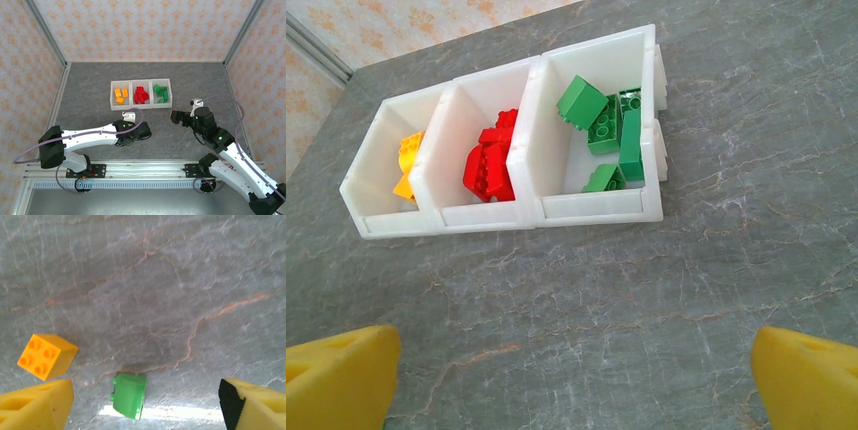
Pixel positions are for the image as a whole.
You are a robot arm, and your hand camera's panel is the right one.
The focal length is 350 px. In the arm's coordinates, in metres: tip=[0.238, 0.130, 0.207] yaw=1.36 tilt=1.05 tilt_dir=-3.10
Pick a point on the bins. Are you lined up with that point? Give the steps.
Bins: at (594, 208)
Where the gripper would land if it went straight down: (686, 392)
Gap right in the picture ≈ -0.050 m
Gap up in the picture ≈ 0.141 m
Picture right, in the arm's axes = (cos(yaw), sin(yaw)) = (cos(1.36), sin(1.36)) = (0.209, 0.978)
Picture up, in the arm's axes = (-sin(yaw), cos(yaw)) = (-0.978, 0.209)
Move = gap right · picture right + gap up · picture up = -0.050 · (0.209, 0.978) + 0.141 · (-0.978, 0.209) = (-0.148, -0.019) m
New position = tip + move = (0.238, 0.130) + (-0.148, -0.019) = (0.090, 0.111) m
Length of the move = √((-0.148)² + (-0.019)²) = 0.149 m
Lined up (within 0.02 m)? 0.149 ≥ 0.02, so no
